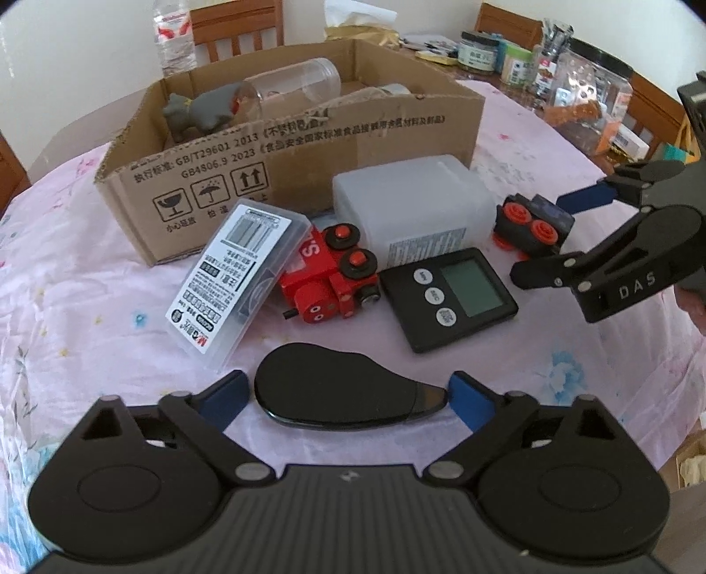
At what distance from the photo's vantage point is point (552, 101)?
329 mm

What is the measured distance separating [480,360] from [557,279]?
62 millimetres

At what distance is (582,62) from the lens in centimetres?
23.9

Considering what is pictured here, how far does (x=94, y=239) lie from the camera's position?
0.209 metres

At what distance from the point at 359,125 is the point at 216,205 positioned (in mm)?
96

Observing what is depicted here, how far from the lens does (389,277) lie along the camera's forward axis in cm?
17.8

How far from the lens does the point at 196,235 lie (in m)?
0.189

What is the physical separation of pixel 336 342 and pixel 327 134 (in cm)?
11.5

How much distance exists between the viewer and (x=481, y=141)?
29.0cm

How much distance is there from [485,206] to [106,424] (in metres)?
0.201

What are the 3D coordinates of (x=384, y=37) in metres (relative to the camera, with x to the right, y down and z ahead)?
(0.061, -0.443, 0.434)

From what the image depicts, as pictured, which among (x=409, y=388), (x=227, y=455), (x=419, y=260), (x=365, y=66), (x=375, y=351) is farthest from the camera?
(x=365, y=66)

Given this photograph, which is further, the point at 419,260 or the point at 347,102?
the point at 419,260

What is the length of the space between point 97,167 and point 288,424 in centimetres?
37.3

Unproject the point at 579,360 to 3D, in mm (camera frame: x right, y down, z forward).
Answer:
(136, 38, 157)

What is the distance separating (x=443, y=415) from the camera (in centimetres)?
14.3

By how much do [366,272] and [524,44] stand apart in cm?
140.1

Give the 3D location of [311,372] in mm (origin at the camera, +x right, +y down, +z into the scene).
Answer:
(-16, 34, 143)

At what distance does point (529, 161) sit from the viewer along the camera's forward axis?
0.276 metres

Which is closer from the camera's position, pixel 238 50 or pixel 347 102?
pixel 347 102

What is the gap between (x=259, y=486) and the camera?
5.6 centimetres

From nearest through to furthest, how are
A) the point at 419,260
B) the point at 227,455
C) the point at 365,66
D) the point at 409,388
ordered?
1. the point at 227,455
2. the point at 409,388
3. the point at 419,260
4. the point at 365,66

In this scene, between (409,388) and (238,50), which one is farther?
(238,50)
